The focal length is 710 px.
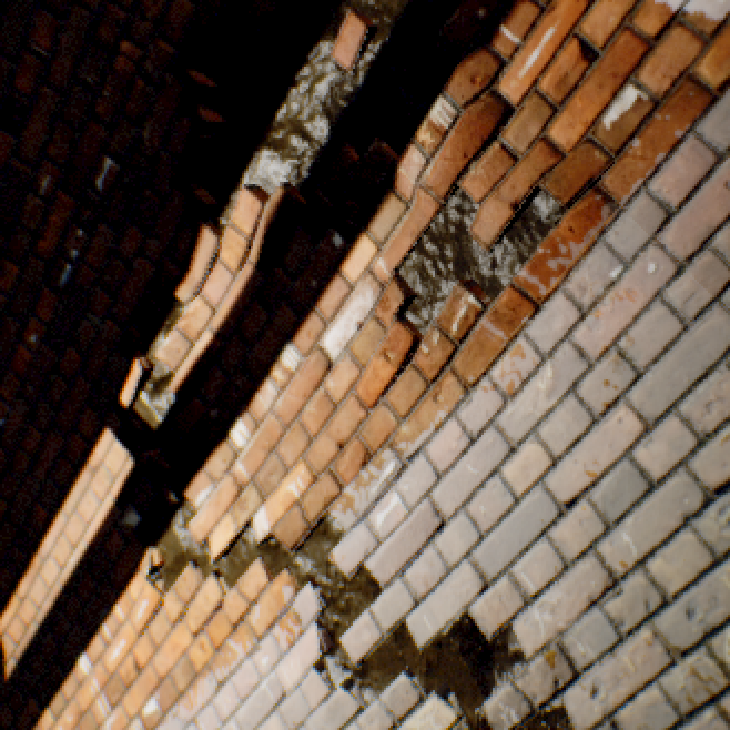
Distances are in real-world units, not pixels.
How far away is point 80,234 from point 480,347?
63.4 inches

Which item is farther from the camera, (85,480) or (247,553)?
(85,480)

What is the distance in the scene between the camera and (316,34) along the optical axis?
192 cm

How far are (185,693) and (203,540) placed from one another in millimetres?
626

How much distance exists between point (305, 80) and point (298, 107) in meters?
0.08

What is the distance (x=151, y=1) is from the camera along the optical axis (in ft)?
6.96

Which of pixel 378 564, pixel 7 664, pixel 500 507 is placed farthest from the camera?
pixel 7 664

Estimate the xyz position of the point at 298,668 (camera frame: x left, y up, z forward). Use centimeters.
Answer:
(18, -90, 246)

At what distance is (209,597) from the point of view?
2.74m

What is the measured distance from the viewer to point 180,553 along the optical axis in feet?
9.36

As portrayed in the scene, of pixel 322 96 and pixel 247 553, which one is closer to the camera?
pixel 322 96

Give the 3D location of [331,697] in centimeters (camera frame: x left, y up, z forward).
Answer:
(7, -95, 238)

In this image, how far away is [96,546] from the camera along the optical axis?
3218 mm

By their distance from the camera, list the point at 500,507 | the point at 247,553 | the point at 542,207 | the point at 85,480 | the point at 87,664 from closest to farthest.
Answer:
the point at 542,207, the point at 500,507, the point at 247,553, the point at 85,480, the point at 87,664

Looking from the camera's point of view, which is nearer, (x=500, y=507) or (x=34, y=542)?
(x=500, y=507)

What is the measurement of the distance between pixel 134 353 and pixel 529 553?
1.61 m

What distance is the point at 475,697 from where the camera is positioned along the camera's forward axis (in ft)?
6.57

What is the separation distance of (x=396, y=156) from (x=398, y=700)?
4.91 feet

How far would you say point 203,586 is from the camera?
108 inches

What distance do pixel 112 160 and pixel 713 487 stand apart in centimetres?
209

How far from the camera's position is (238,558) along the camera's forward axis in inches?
103

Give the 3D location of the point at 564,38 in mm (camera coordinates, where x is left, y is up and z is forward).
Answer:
(-460, 755, 1493)

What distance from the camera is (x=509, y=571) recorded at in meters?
1.87
